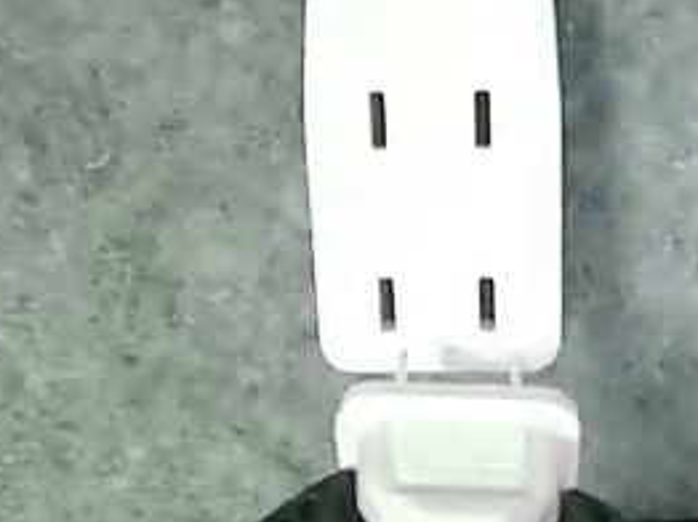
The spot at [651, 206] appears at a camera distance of 6.3 in.
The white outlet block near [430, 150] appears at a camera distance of 5.5 in.
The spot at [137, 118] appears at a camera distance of 6.6 in.
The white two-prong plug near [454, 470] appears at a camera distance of 4.8 in.
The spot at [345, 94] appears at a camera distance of 5.5 in.
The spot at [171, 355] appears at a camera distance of 7.2 in.
